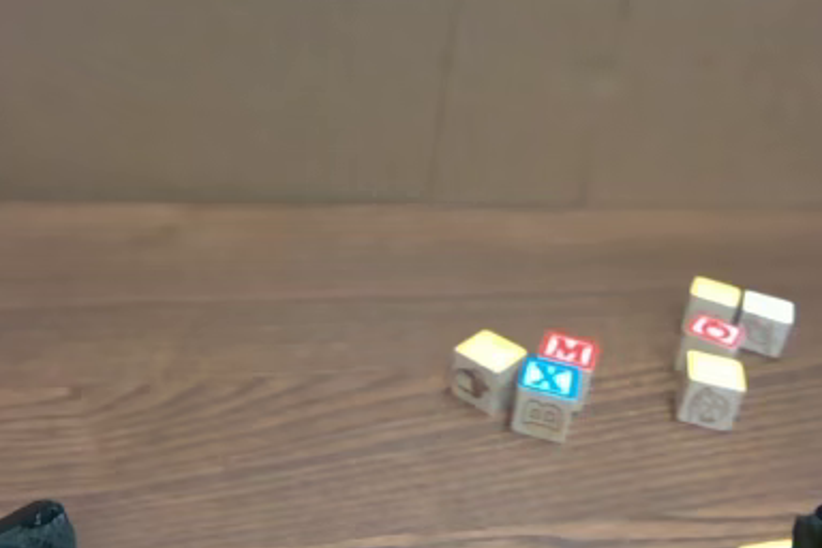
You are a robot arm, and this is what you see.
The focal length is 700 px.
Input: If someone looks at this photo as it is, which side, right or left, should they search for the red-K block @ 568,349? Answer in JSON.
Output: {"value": "right"}
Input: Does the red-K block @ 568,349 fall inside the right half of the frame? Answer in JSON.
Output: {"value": "yes"}
